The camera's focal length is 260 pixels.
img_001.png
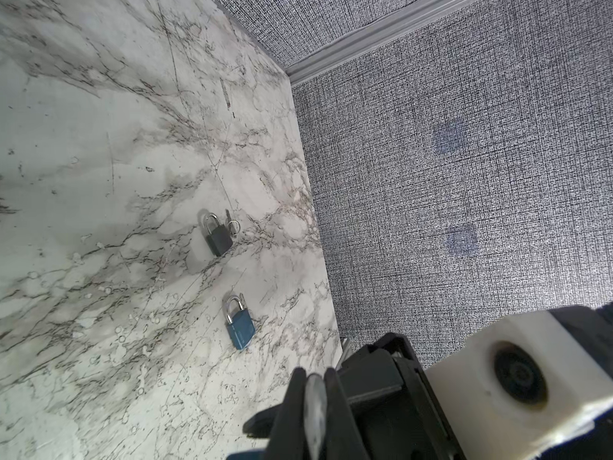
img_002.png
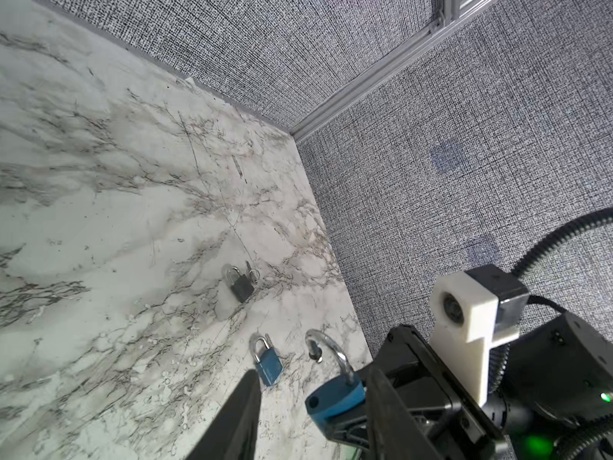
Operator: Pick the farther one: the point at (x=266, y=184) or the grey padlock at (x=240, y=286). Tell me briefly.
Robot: Probably the point at (x=266, y=184).
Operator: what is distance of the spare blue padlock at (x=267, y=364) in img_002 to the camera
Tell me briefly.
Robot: Somewhere near 36.6 centimeters.
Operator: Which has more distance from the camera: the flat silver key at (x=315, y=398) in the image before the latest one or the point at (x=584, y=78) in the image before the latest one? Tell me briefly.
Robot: The more distant is the point at (x=584, y=78) in the image before the latest one.
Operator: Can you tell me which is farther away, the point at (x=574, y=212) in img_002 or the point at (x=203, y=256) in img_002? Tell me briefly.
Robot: The point at (x=574, y=212) in img_002, by depth.
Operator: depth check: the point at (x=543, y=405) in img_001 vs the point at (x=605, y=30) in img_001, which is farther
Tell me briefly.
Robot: It's the point at (x=605, y=30) in img_001.
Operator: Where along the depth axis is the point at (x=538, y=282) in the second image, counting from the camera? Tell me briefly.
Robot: 56.0 centimeters or so.
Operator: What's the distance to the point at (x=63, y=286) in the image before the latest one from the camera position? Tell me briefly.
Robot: It's 19.3 centimeters away.
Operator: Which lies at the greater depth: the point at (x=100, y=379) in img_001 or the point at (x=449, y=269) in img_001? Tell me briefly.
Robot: The point at (x=449, y=269) in img_001 is farther.
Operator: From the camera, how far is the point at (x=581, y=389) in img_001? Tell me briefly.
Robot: The camera is 7.7 centimeters from the point at (x=581, y=389) in img_001.
